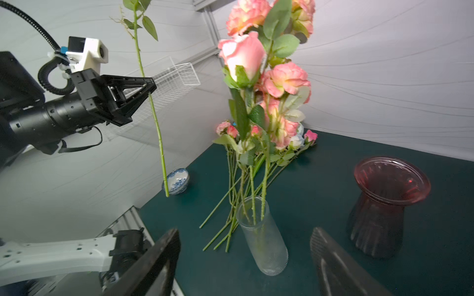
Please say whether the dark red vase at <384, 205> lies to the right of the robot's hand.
yep
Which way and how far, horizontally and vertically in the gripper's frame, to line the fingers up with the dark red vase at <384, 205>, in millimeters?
You'd move 246 mm right and 127 mm down.
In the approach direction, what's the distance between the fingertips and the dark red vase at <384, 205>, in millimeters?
About 154 mm, forward only.
